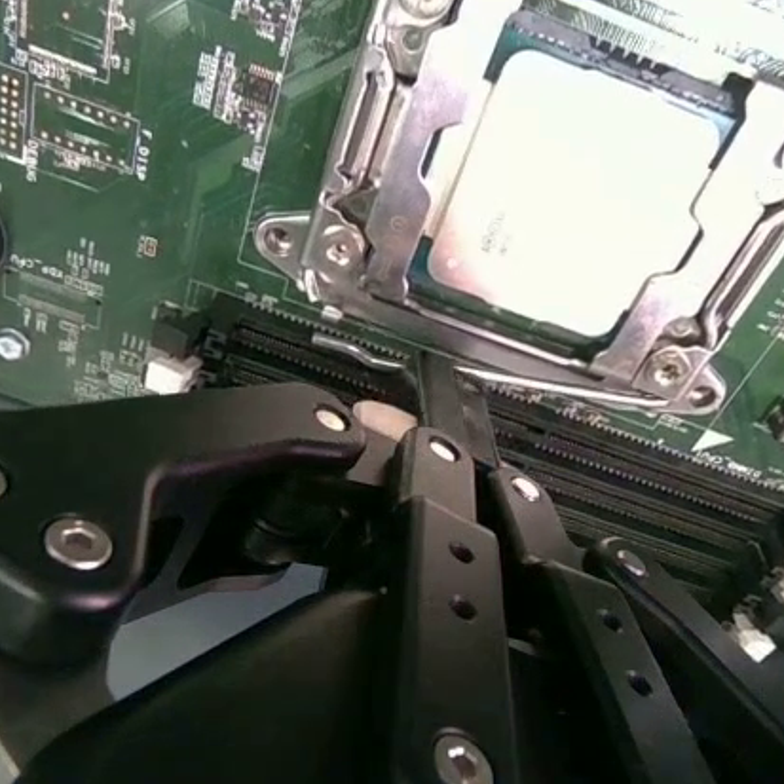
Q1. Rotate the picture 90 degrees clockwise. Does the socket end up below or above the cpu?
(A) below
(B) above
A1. B

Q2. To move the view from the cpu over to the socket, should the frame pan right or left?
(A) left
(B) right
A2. A

